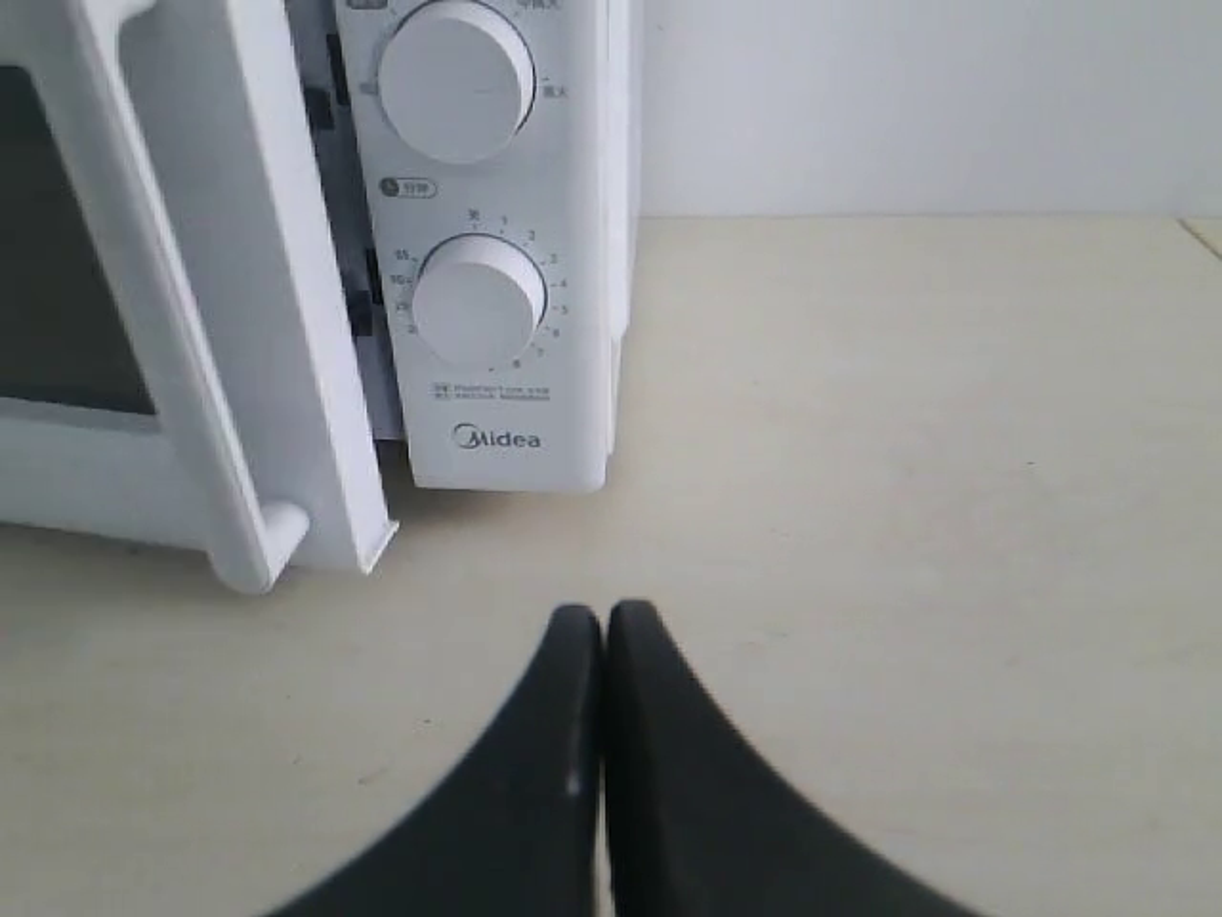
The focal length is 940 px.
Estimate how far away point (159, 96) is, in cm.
24.4
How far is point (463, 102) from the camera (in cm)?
28.5
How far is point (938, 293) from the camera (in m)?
0.563
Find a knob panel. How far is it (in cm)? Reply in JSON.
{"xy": [480, 306], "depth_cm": 32.3}
